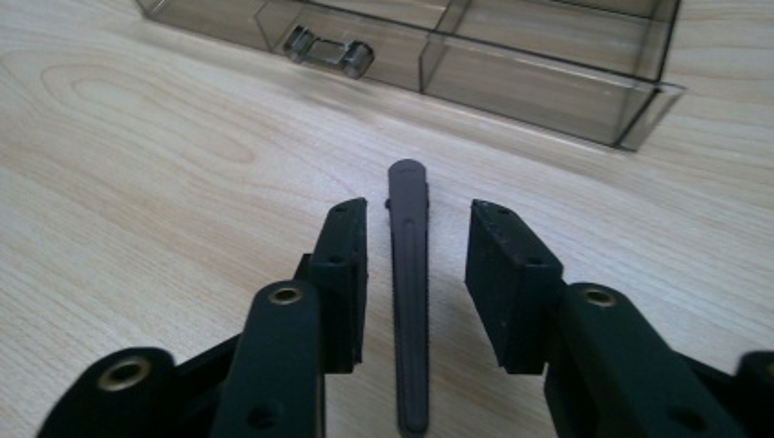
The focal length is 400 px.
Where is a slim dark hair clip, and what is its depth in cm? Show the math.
Position in the image: (407, 292)
Endpoints: (392, 298), (427, 298)
Apparent span = 427 − 392 = 35 px
Real span ≈ 1.0 cm
Distance from the camera = focal length × real span / apparent span = 400 × 1.0 / 35 = 11.4 cm
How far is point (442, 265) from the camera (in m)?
0.124
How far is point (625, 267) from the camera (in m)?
0.118
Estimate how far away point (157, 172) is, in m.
0.152
